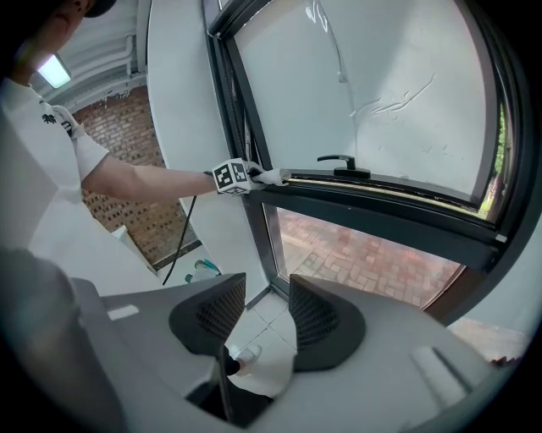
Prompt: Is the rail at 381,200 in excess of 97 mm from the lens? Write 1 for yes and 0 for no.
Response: 1

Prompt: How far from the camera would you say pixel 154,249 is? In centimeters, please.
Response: About 126.4 cm.

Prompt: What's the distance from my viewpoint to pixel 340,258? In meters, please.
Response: About 1.183 m.

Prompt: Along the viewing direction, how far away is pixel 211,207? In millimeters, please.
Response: About 524 mm.

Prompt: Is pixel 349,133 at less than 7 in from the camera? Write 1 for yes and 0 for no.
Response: 0

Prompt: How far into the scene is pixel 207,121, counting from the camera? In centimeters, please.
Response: About 41.3 cm.

